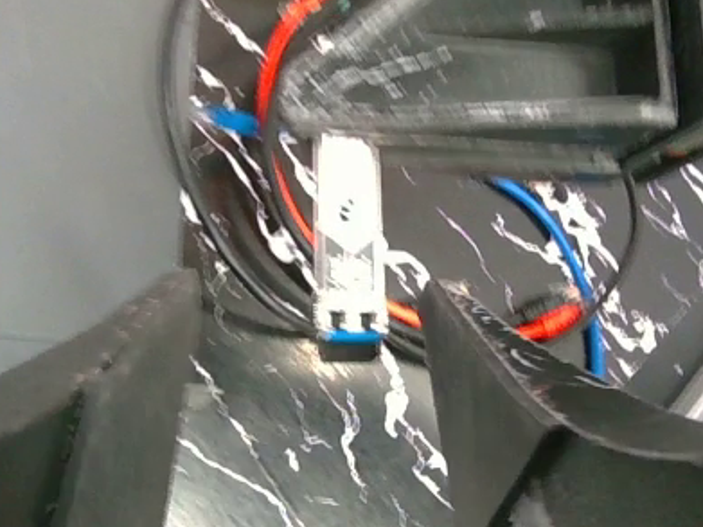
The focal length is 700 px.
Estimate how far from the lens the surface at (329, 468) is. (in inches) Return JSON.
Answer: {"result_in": 13.2}
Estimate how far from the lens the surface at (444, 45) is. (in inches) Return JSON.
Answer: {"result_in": 5.9}
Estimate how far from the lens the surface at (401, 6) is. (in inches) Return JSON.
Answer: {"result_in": 5.9}
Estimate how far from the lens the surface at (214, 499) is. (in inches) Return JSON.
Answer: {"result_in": 12.2}
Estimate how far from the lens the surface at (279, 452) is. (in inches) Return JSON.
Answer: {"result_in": 12.9}
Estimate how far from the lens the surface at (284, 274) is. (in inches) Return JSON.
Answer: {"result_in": 14.3}
